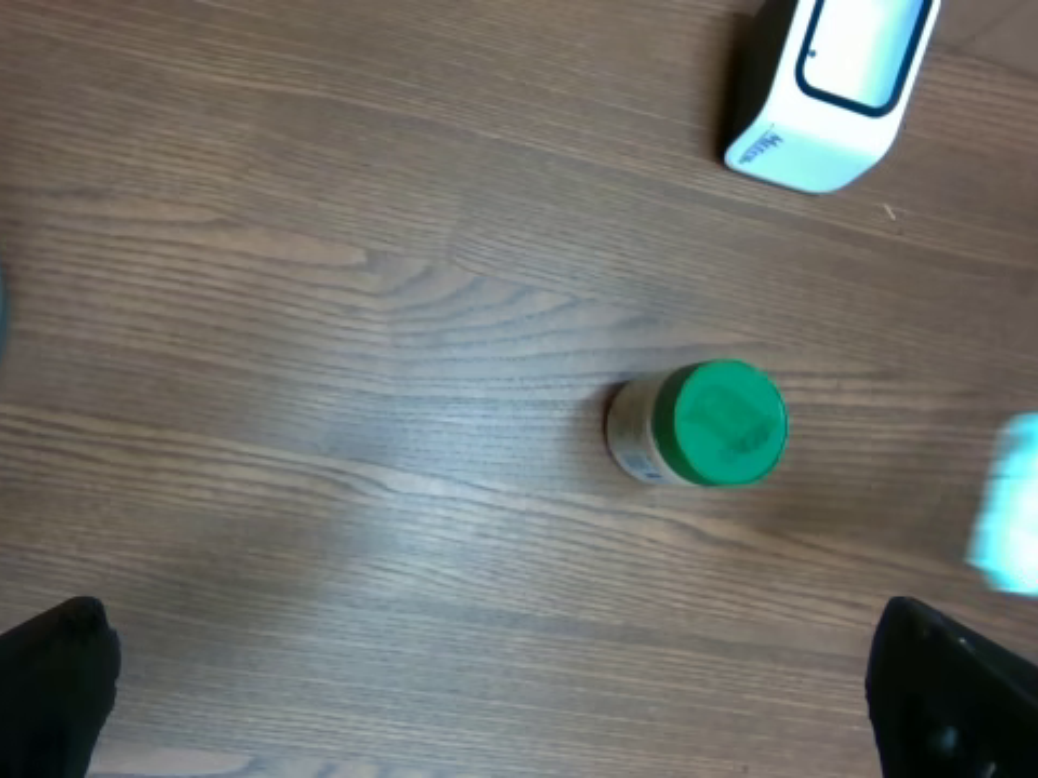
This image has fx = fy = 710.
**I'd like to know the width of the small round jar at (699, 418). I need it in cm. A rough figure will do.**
about 6 centimetres

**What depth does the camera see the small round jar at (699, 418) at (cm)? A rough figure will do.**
about 35 centimetres

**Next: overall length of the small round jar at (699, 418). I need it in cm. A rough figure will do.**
about 10 centimetres

